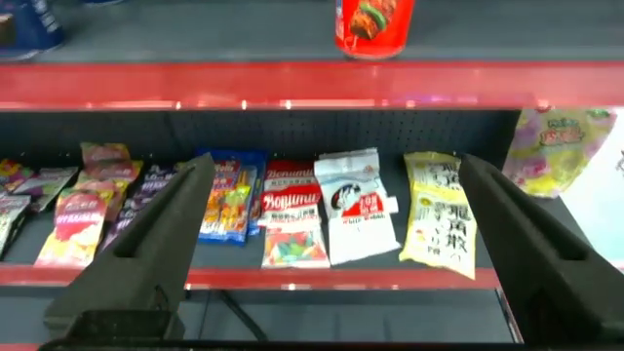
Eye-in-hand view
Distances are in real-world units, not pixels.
A straight line from the spot at pixel (x=141, y=45) to the spot at pixel (x=456, y=28) would be 0.312 meters long.
The z-distance from the camera to the spot at pixel (x=198, y=300) is 0.957 meters.
The estimated depth of the spot at pixel (x=456, y=28) from the camera is 0.317 meters.
The spot at pixel (x=582, y=62) lies at a distance from the spot at pixel (x=198, y=300) of about 1.006 meters.
The real-world distance between the spot at pixel (x=367, y=200) and the spot at pixel (x=439, y=146) is approximately 0.256 meters.
Of the spot at pixel (x=81, y=117) and the spot at pixel (x=141, y=45), nearest the camera position is the spot at pixel (x=141, y=45).
The camera sees the spot at pixel (x=367, y=200) at a depth of 0.647 meters.
